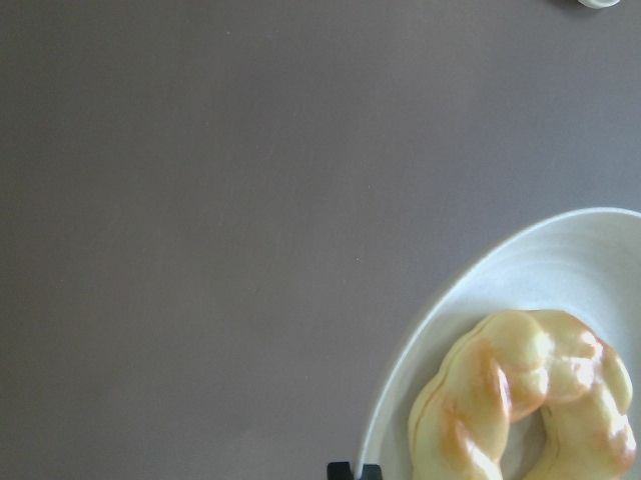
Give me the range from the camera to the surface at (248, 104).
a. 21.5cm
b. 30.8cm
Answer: b
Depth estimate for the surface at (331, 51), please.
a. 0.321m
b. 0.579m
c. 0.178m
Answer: a
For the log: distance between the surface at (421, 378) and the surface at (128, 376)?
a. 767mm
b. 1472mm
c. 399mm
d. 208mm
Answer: d
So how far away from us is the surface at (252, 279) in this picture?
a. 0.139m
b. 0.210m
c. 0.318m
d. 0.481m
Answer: c
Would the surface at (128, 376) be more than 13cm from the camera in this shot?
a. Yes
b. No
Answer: a
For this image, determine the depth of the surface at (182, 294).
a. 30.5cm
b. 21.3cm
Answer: a
